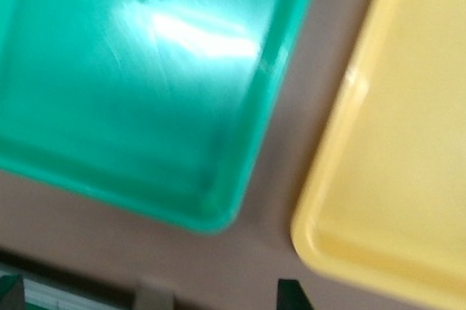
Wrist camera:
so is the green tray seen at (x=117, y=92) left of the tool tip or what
Yes

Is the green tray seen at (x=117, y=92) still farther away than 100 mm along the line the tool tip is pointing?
Yes

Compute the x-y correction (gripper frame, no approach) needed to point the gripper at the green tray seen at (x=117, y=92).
Left: 43 mm and up: 70 mm

